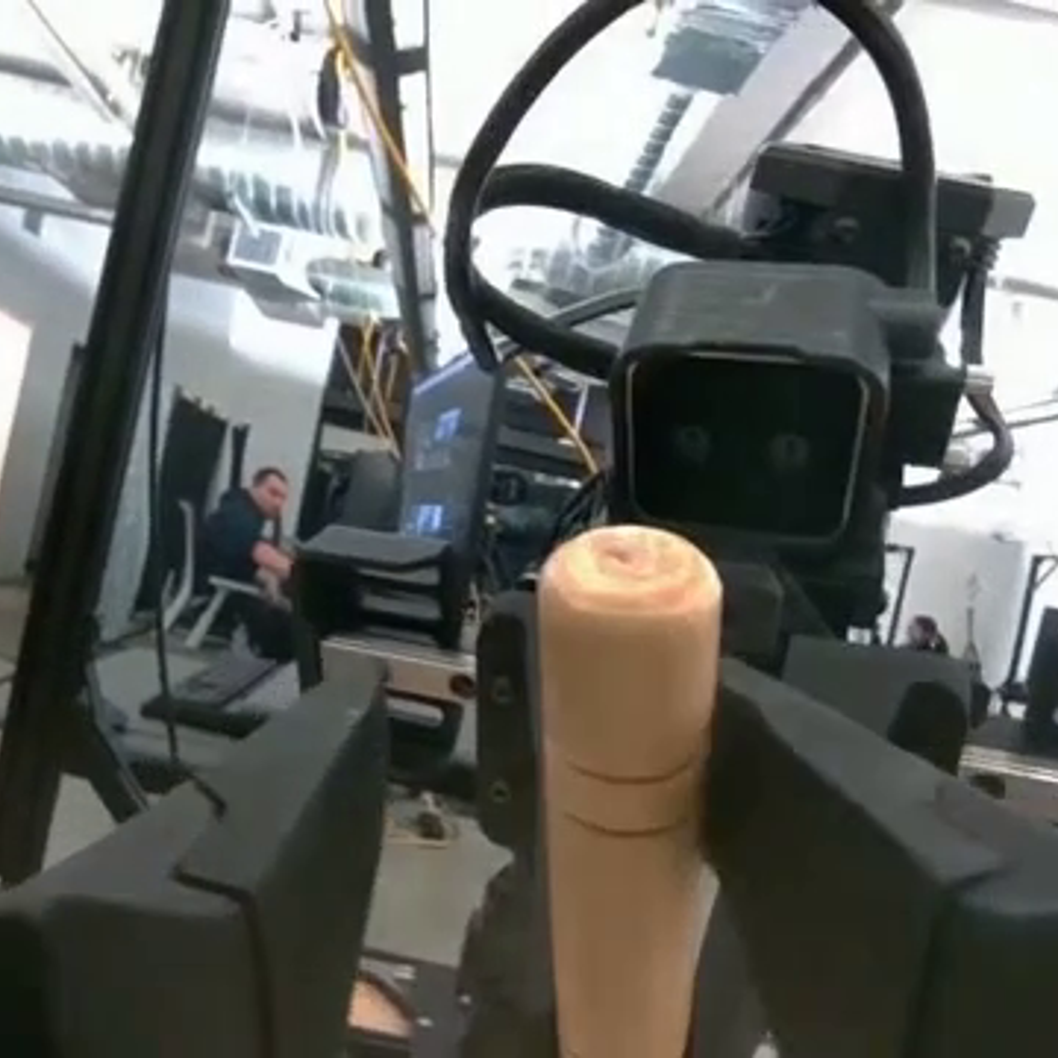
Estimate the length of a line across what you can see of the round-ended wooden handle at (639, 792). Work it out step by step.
Actual size ≈ 1.5 cm
Opposite edges: (545, 792), (697, 792)
Size in the image = 697 − 545 = 152 px
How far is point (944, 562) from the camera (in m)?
5.363
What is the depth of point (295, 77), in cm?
418.2
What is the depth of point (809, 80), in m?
2.891
